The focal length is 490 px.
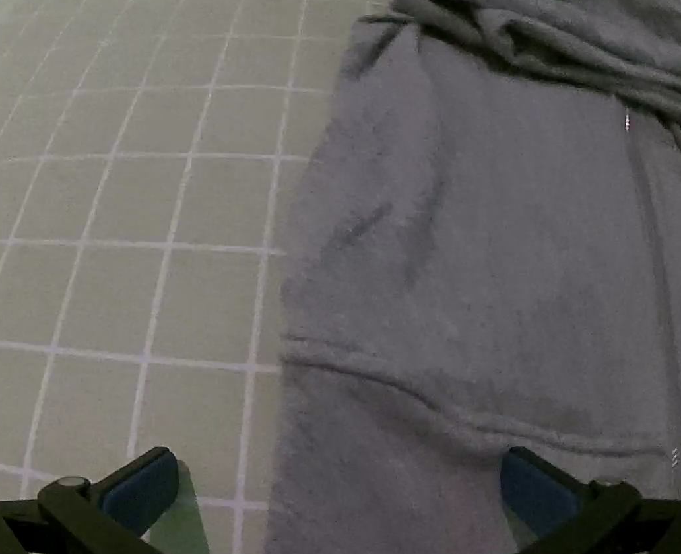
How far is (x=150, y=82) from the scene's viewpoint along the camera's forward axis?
0.746 feet

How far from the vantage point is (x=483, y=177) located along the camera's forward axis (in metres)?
0.206

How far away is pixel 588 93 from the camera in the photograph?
0.245 metres

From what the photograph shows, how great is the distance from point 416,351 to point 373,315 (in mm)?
19

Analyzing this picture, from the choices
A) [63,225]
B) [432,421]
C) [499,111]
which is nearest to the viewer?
[432,421]

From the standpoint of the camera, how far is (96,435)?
0.147 meters

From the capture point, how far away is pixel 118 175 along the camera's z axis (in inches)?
7.78

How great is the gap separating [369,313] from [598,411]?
0.092m

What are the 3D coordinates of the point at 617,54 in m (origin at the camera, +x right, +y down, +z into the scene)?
(0.168, -0.141, 0.247)

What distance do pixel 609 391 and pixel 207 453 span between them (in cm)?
14.7

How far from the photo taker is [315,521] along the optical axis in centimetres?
13.7

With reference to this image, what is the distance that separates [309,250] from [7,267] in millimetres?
128

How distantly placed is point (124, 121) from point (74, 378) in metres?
0.125

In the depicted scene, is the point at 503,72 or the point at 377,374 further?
the point at 503,72

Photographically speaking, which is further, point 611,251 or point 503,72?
point 503,72

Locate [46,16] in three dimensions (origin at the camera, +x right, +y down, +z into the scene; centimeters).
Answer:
(-19.9, -18.4, 25.9)

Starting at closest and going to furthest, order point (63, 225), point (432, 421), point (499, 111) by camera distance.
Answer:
point (432, 421) → point (63, 225) → point (499, 111)

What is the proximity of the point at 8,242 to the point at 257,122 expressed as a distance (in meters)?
0.124

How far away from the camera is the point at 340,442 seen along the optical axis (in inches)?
5.78

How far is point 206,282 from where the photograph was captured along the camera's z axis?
0.583 feet

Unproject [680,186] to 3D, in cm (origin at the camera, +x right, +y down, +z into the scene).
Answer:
(19.0, -5.6, 22.6)

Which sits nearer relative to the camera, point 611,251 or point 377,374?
point 377,374

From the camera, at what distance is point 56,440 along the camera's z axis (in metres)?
0.144
